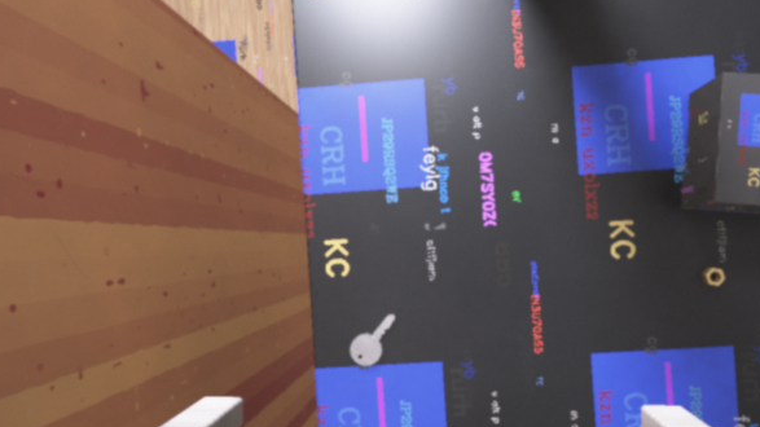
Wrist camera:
### Across and up/down, how far is the nut from where the TCP is pointing?
(a) right by 221 mm, up by 17 mm
(b) left by 221 mm, up by 17 mm
(a) right by 221 mm, up by 17 mm

### Could you work out how far sideways the hand must move to line up with the spot at pixel [420, 117]?
Left by 18 mm.

### Figure out the three-component gripper-frame offset to the spot at pixel [57, 190].
(a) right by 300 mm, down by 84 mm, forward by 239 mm
(b) right by 300 mm, up by 84 mm, forward by 239 mm
(c) left by 300 mm, down by 84 mm, forward by 239 mm
(d) left by 300 mm, up by 84 mm, forward by 239 mm
(d) left by 300 mm, up by 84 mm, forward by 239 mm

### Left or right: where is the key relative to the jaws?
(a) left
(b) right
(a) left

### How far must the arm move sideways so the gripper is aligned with the spot at pixel [717, 394]?
(a) left by 222 mm
(b) right by 222 mm
(b) right by 222 mm

